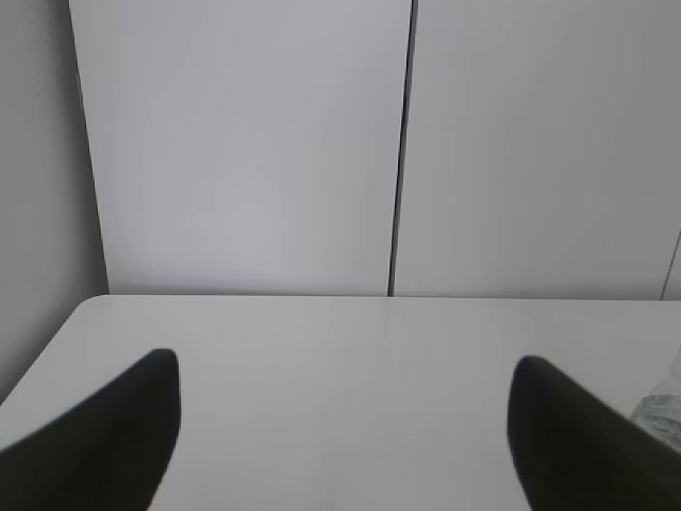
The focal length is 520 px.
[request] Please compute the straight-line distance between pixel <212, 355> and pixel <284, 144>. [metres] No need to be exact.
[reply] Straight line: 0.26 m.
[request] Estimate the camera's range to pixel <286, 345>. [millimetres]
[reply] Somewhere near 599 mm.
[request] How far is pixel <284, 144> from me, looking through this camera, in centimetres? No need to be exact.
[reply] Close to 62 cm.
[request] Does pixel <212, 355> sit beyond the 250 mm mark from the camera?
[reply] Yes.
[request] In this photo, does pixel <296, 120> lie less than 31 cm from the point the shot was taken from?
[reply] No.
